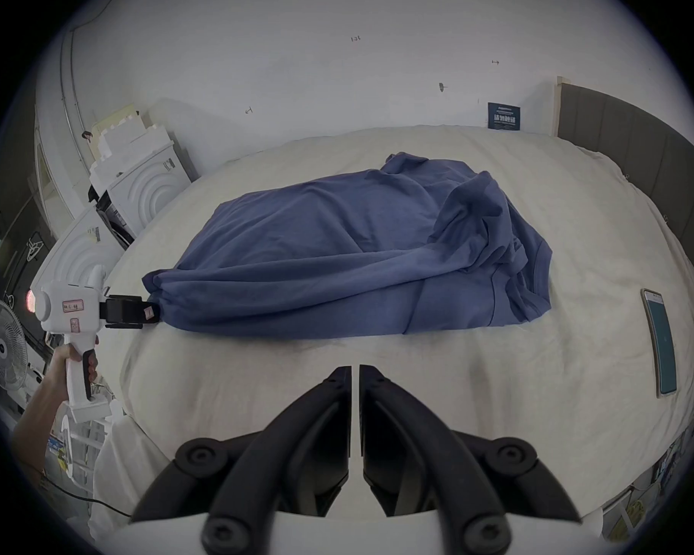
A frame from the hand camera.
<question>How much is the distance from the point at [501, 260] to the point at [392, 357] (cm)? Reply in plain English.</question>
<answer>About 14.4 cm.</answer>
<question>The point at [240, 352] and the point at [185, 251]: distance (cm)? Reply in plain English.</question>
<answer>They're about 34.1 cm apart.</answer>
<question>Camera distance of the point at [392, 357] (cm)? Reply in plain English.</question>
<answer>17.2 cm or so.</answer>
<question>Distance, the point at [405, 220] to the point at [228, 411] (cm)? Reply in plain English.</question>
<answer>The distance is about 30.3 cm.</answer>
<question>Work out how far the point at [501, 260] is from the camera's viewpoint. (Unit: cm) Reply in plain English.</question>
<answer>Around 18.0 cm.</answer>
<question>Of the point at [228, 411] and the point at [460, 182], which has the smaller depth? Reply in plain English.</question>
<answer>The point at [228, 411] is nearer.</answer>
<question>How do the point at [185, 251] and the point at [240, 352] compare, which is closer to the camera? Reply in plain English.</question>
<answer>The point at [240, 352].</answer>
